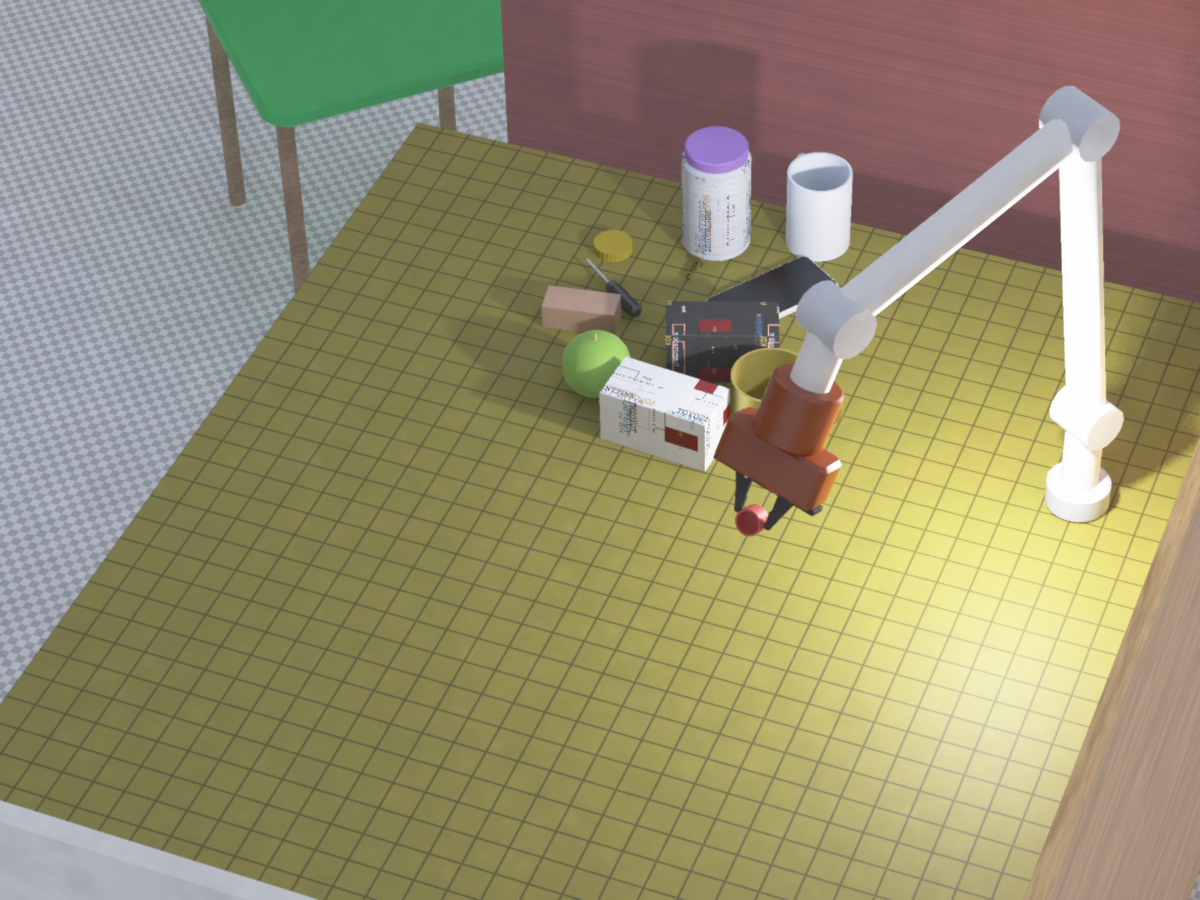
The cap @ (613, 245) appears at a camera distance of 3.7 m.
The distance between the lens and the box @ (717, 335) is 3.5 m.
From the lens, the block @ (581, 310) is about 3.6 m away.
The spot at (199, 734) lies at roughly 3.2 m from the camera.
Comparing the spot at (233, 393) and the spot at (560, 857), the smaller distance from the camera belongs to the spot at (560, 857).
The z-distance from the camera to the spot at (670, 301) is 3.6 m.
Going straight from the cap @ (613, 245) to the box @ (717, 335) covers 0.3 m.
The distance between the lens and the spot at (725, 233) is 3.7 m.
